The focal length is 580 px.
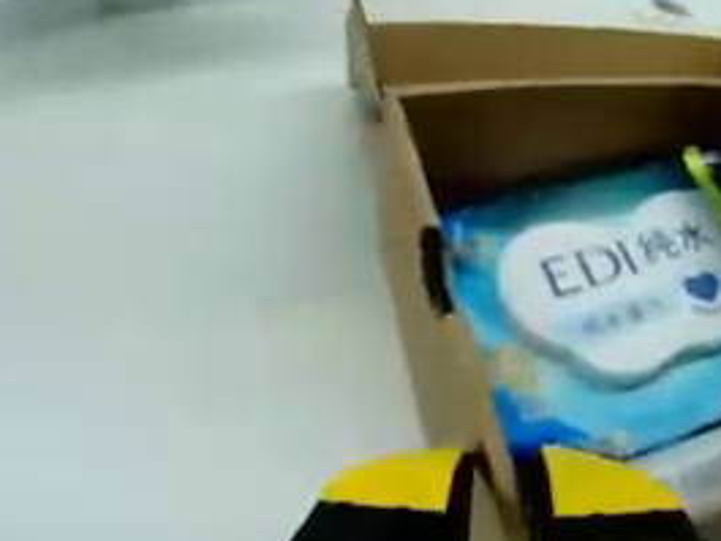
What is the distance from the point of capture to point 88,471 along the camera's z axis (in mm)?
200

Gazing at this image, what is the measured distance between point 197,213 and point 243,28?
0.190m

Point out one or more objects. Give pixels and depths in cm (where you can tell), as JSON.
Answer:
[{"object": "shoe box", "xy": [433, 191]}, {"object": "soft blue pack", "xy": [616, 311], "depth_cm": 19.5}]

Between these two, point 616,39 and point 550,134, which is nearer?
point 550,134

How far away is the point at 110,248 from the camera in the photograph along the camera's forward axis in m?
0.270

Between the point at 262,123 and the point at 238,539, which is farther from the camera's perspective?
the point at 262,123

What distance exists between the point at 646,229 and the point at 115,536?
24.0 centimetres

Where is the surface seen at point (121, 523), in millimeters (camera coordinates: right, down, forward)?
(-93, 95, 188)

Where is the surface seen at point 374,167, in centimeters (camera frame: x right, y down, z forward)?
(0.7, -5.4, 30.3)

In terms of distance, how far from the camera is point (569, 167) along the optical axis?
226 mm

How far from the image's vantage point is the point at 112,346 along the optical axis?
0.236 metres

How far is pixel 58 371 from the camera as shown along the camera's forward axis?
227mm

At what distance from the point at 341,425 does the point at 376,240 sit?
3.69 inches

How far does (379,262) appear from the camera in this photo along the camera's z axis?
0.864 feet

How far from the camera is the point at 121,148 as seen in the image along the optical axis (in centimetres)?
31.7

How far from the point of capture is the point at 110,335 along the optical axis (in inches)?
9.45

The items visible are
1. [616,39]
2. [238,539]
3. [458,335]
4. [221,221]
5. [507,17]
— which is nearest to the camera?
[458,335]

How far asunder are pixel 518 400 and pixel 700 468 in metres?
0.067
